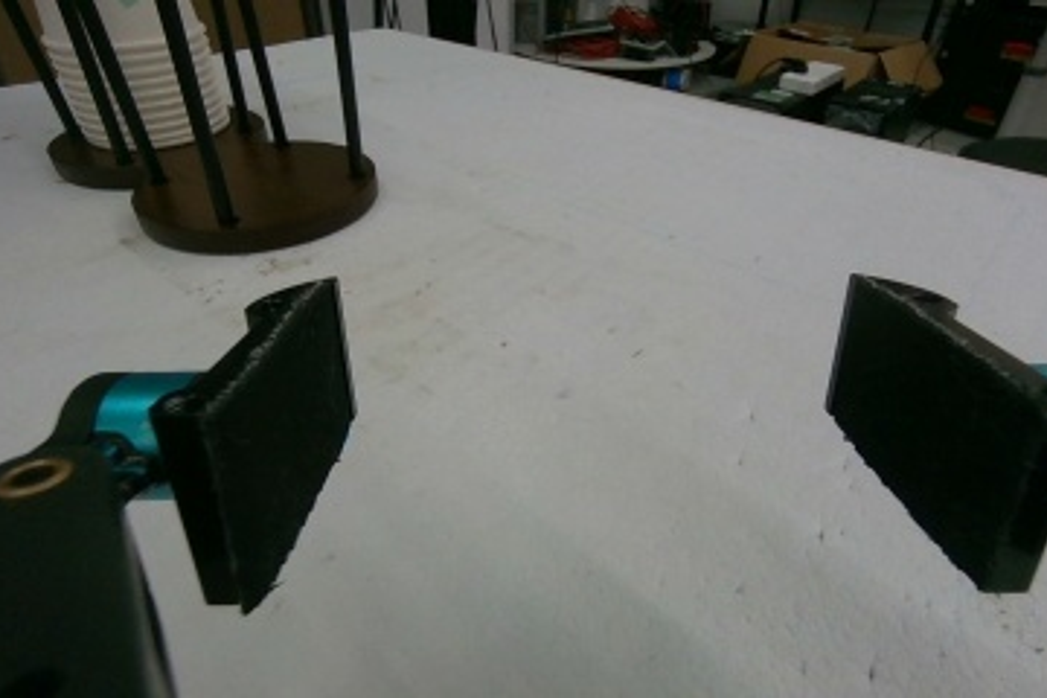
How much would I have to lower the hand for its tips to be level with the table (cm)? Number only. 5.5
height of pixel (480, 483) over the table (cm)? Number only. 0.0
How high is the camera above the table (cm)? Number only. 12.8
